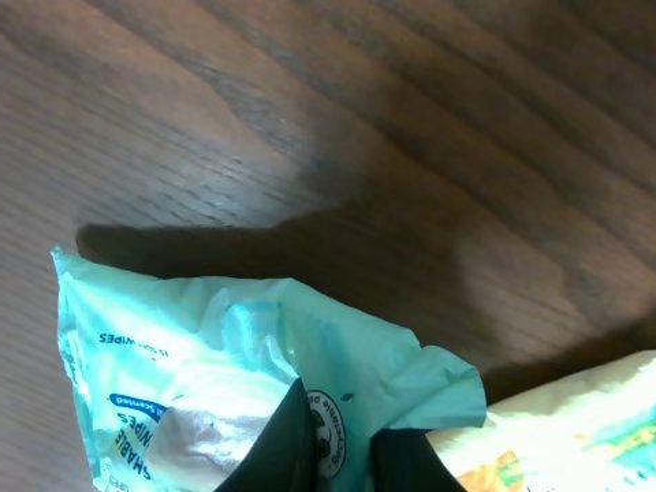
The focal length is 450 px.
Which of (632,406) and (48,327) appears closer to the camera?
(632,406)

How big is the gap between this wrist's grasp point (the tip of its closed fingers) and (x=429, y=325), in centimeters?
4.8

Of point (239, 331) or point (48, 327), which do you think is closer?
point (239, 331)

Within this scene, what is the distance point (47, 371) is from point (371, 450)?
128mm

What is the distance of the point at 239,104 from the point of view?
4.61 inches

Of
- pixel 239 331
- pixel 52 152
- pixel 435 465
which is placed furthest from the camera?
pixel 52 152

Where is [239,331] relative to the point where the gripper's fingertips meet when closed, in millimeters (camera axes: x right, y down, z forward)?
(-20, -15, 4)

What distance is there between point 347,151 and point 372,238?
0.03 meters

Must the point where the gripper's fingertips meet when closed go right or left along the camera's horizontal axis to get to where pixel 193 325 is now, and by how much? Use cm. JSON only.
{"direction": "left", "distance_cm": 3.2}

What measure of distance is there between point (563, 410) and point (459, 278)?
0.142 feet

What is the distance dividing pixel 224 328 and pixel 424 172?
0.07 meters

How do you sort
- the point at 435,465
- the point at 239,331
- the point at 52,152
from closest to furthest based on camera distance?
the point at 435,465 → the point at 239,331 → the point at 52,152

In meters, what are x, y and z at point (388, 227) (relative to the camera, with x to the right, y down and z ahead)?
(0.017, -0.005, 0.123)

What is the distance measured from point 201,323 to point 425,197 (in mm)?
66

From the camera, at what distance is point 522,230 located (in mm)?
120

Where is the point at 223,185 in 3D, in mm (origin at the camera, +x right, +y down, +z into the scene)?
(-29, -17, 124)

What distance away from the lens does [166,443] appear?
0.366 feet

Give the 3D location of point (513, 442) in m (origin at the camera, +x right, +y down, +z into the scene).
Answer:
(0.049, 0.051, 0.115)

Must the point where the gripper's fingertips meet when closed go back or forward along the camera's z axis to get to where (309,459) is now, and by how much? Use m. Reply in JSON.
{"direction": "back", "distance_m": 0.022}

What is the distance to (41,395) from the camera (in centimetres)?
15.2

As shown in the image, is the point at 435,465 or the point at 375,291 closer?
the point at 435,465

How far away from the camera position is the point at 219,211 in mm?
126

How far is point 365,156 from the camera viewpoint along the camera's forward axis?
0.388 feet

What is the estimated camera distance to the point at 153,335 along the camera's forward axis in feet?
0.35

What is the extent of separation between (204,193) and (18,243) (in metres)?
0.06

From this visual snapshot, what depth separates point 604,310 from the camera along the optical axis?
0.12 metres

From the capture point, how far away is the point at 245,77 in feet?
0.38
